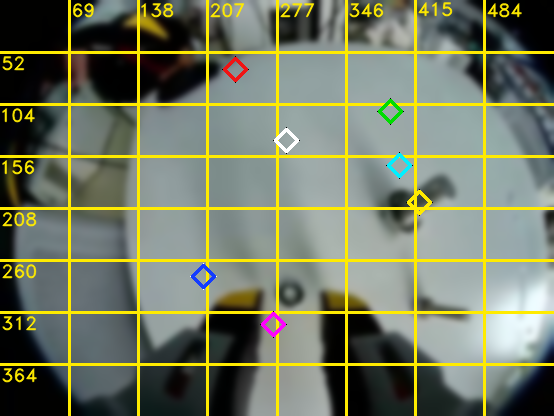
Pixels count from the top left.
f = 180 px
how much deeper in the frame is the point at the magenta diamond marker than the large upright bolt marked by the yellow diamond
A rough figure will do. 3 cm
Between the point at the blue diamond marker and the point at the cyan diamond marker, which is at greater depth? The point at the cyan diamond marker
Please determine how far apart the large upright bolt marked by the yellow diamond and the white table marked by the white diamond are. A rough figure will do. 13 cm
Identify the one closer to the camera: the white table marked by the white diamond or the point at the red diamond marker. The white table marked by the white diamond
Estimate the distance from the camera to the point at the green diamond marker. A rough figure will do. 18 cm
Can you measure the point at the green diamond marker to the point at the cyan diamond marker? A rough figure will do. 9 cm
